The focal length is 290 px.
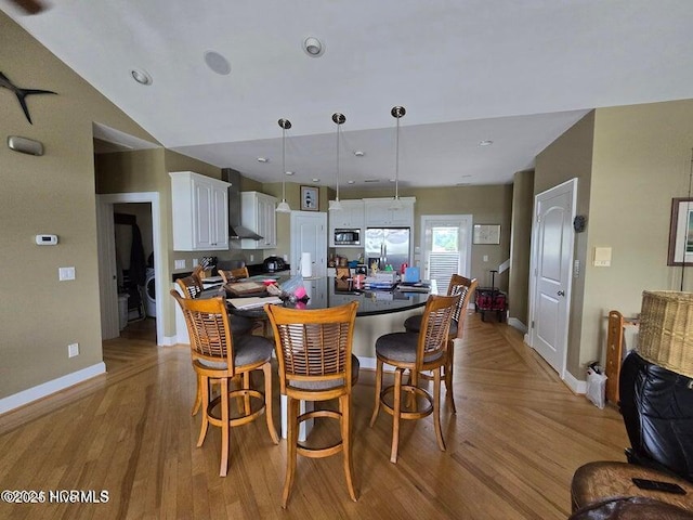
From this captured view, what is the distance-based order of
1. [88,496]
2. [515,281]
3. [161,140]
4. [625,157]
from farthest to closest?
1. [515,281]
2. [161,140]
3. [625,157]
4. [88,496]

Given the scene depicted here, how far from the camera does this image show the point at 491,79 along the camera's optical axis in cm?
236

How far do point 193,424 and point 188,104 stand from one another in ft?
9.97

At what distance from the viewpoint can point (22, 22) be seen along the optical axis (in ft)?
7.88

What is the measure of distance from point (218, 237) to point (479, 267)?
16.1ft

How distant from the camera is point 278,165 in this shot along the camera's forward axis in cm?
452

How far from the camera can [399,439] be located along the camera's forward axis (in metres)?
2.03

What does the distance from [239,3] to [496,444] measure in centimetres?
360

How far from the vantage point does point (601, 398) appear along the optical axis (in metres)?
2.45

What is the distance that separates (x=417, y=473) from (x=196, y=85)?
3.67m

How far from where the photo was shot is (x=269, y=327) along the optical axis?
3490 mm

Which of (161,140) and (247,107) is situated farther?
(161,140)

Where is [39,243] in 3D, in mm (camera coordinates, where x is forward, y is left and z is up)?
(2557, 2727, 149)

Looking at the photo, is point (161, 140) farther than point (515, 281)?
No

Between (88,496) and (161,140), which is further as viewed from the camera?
(161,140)

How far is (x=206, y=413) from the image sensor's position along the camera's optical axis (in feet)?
6.27

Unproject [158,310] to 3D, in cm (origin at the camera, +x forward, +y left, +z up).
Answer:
(387, 253, -68)

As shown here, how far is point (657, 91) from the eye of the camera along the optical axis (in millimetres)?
2338

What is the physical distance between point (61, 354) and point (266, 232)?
329 centimetres

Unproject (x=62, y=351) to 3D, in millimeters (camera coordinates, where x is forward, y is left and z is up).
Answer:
(2764, 2729, -879)

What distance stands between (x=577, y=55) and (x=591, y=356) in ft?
8.33

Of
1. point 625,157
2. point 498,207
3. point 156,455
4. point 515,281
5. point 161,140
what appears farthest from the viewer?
point 498,207

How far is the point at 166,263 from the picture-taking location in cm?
381
